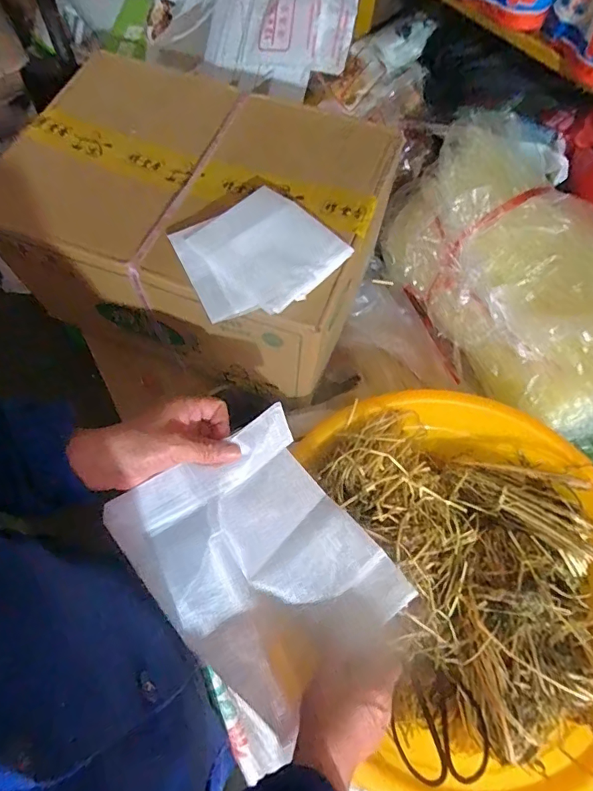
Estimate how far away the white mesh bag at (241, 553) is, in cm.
44.1
